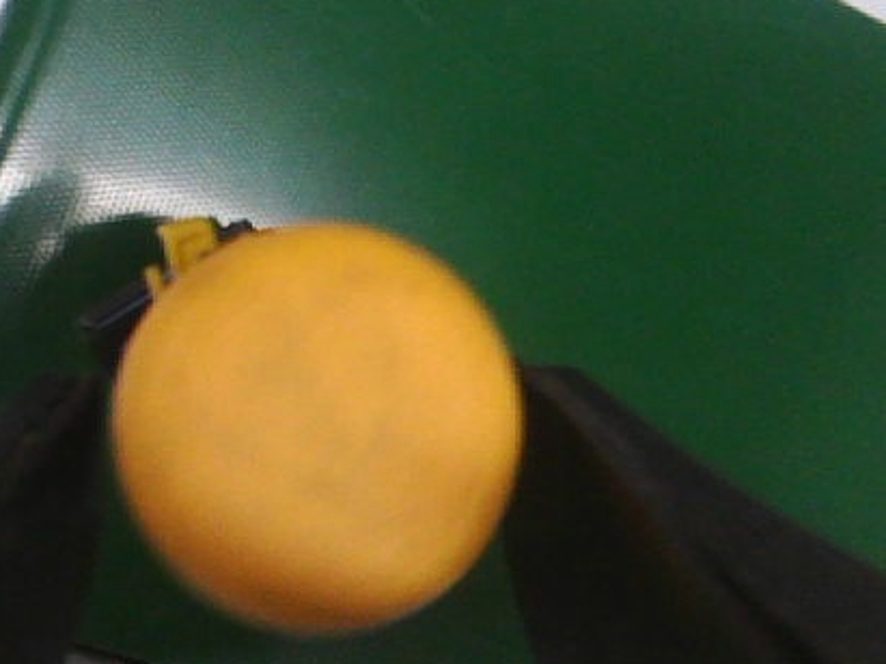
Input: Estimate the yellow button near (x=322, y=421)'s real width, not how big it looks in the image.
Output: ~1.6 inches
